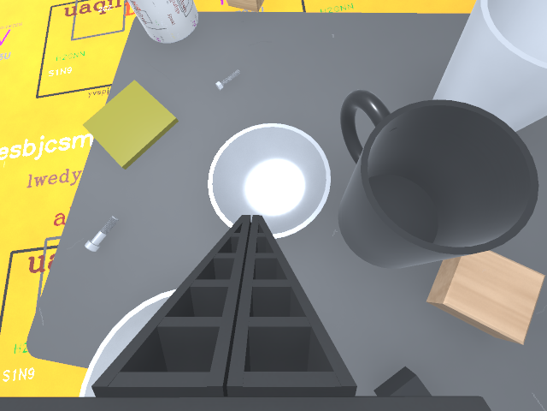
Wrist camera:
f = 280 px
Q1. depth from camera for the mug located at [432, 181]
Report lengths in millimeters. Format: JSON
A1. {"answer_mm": 190}

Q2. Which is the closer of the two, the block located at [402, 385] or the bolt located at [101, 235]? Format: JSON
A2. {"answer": "block"}

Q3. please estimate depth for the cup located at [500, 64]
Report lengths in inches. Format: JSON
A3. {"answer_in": 5.5}

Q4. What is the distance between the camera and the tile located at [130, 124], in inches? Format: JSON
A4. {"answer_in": 9.7}

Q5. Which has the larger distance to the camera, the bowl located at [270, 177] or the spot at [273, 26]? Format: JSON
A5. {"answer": "spot at [273, 26]"}

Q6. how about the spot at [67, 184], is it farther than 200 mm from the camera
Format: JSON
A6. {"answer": true}

